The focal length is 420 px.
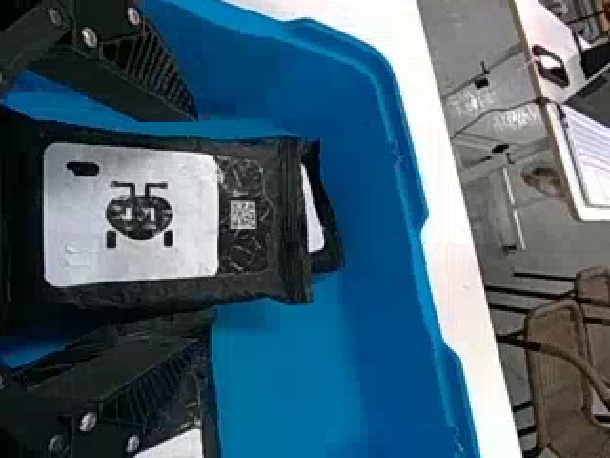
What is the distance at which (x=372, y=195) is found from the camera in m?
0.277

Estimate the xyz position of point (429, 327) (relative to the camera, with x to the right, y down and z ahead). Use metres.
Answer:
(0.076, 0.060, 0.246)

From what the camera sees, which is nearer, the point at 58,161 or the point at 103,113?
the point at 58,161

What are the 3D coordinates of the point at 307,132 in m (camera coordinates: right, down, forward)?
(0.003, -0.071, 0.307)

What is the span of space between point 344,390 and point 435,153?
0.870 feet

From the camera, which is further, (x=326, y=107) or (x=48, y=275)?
(x=326, y=107)

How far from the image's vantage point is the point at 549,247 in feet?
7.733

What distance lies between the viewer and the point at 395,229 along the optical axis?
26.3 centimetres

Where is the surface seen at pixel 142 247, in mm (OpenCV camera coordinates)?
(-67, 8, 179)

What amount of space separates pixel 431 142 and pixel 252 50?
258mm

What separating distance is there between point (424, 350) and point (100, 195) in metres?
0.192

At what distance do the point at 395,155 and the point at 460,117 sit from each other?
1.955 metres

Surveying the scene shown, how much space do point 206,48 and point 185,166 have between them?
0.072m

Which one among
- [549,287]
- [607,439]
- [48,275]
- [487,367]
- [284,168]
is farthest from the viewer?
[549,287]

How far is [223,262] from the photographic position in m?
0.197

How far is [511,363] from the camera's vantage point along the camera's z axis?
184.2cm

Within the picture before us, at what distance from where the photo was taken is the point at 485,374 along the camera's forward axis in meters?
0.389

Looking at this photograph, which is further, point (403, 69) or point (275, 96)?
point (403, 69)

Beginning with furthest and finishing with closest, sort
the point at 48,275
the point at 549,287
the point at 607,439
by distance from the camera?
the point at 549,287 → the point at 607,439 → the point at 48,275

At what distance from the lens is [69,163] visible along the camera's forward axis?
0.170 meters

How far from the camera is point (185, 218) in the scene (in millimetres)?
189

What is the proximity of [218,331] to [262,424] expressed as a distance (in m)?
0.060

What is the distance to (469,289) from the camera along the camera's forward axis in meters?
0.408
